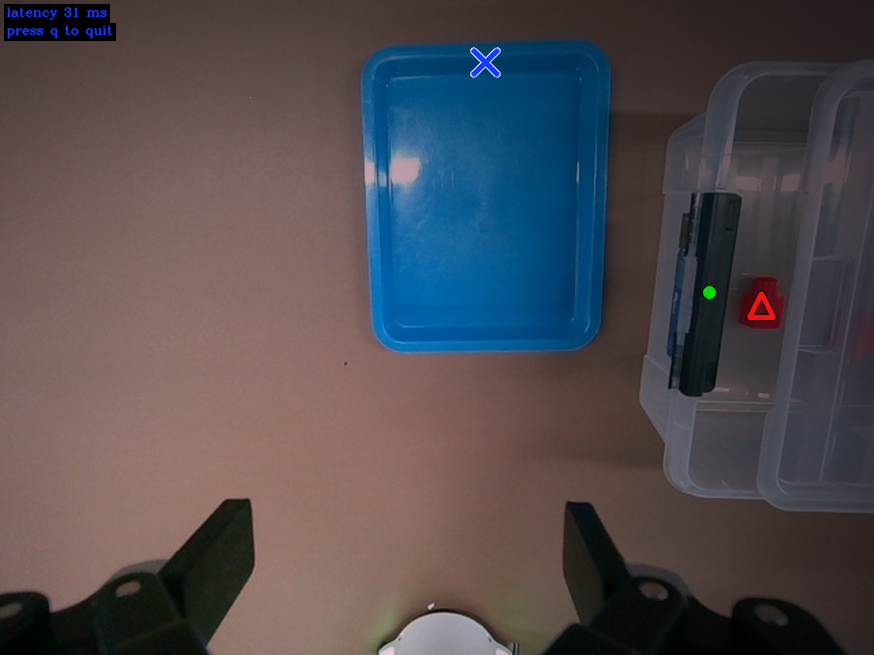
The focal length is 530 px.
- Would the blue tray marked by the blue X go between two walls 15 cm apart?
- no
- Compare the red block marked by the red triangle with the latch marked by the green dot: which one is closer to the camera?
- the latch
